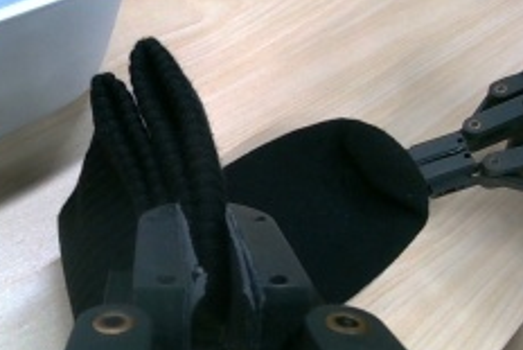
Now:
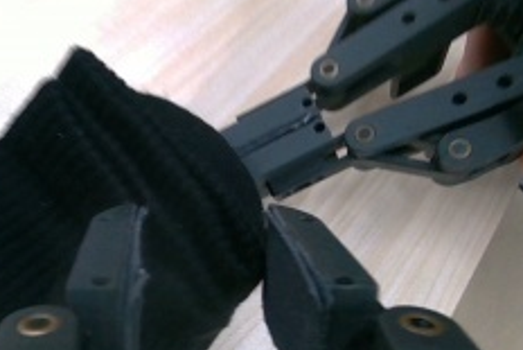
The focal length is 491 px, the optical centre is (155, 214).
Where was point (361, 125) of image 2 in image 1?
[493, 157]
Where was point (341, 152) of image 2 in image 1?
[476, 174]
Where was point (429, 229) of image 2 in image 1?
[518, 254]
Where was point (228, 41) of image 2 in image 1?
[391, 113]
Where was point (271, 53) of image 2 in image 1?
[418, 124]
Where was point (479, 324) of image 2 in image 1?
out of view
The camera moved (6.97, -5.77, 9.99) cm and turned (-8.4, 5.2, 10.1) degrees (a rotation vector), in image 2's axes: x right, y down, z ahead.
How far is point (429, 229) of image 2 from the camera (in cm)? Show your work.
In image 1: (518, 254)
Lens distortion: small
Corrected for the turn = (518, 254) rotated by (8.4, -5.2, -10.1) degrees = (451, 125)
Disparity in y = 125 − 229 = -104 px
Pixels from centre = 125 − 214 = -89 px
Depth = (focal length × move down − pixels from centre × move ahead) / disparity = (491 × (-5.77) − (-89) × 9.99) / (-104) = (-2833.07 − (-889.11)) / (-104) = -1943.96 / (-104) = 18.7 cm
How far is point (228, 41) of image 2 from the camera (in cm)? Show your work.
In image 1: (391, 113)
Lens distortion: small
Corrected for the turn = (391, 113) rotated by (8.4, -5.2, -10.1) degrees = (321, 4)
Disparity in x = 321 − 228 = 93 px
Pixels from centre = 321 − 155 = 166 px
Depth = (focal length × move right − pixels from centre × move ahead) / disparity = (491 × 6.97 − 166 × 9.99) / 93 = (3422.27 − 1658.34) / 93 = 1763.93 / 93 = 19.0 cm
